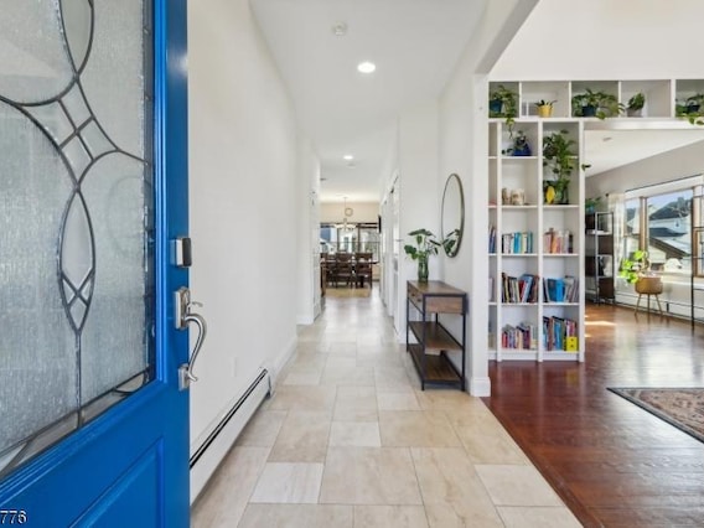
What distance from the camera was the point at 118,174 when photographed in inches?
34.5

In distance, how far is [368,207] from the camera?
42.3 feet

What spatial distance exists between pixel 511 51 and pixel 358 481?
3.93 m

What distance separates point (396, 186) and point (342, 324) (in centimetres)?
219

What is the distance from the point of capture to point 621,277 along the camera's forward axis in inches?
283

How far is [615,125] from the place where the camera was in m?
3.66

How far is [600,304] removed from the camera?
7391mm

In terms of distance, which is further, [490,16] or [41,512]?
[490,16]

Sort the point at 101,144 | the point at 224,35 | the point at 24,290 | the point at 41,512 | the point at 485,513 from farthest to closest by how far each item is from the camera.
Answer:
1. the point at 224,35
2. the point at 485,513
3. the point at 101,144
4. the point at 24,290
5. the point at 41,512

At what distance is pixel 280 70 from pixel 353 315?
3.95 meters

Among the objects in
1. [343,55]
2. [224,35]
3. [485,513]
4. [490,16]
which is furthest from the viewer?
[343,55]

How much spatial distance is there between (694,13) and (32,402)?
18.4 ft

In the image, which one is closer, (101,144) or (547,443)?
(101,144)

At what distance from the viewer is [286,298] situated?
3.75 meters

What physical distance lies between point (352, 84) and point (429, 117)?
1038 mm

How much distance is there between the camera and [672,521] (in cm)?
150

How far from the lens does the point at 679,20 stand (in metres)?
3.53

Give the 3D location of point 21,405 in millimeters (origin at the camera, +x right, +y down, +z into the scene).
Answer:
(-574, 247, 638)

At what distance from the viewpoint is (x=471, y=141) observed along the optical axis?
285 centimetres

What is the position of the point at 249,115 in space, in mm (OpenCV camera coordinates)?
(-707, -1029, 2530)

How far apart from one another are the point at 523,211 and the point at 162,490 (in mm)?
3923

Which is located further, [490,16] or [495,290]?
[495,290]

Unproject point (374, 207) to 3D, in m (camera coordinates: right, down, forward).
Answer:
(0.83, -2.01, 12.94)
